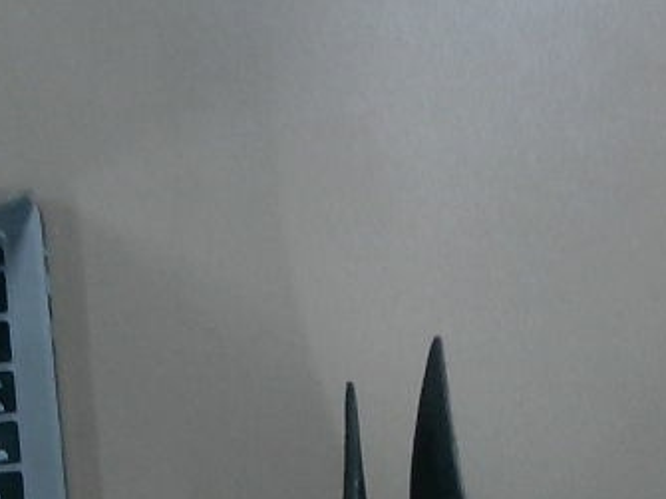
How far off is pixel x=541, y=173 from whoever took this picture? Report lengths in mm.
353 mm, roughly.
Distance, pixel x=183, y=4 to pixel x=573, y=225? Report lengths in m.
Straight line: 0.173 m.
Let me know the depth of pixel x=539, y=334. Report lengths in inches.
The depth is 13.6 in.
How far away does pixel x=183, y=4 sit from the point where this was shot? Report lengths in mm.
364 mm or so.
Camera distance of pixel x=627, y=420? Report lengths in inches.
I'd say 13.4 in.
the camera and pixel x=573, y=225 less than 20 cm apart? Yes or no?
No.
